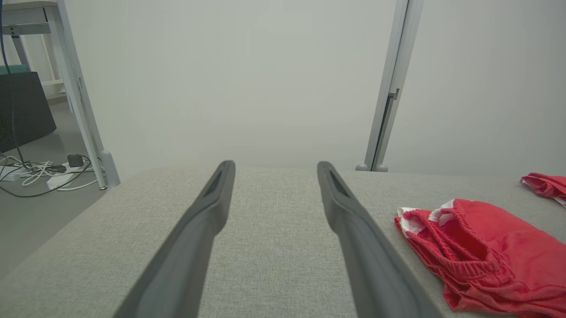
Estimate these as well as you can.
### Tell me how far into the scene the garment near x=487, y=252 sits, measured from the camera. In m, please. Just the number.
0.194

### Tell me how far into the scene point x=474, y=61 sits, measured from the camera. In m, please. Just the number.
0.610

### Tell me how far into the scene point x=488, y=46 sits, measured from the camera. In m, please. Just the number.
0.589

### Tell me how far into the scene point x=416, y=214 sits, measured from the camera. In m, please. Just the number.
0.268

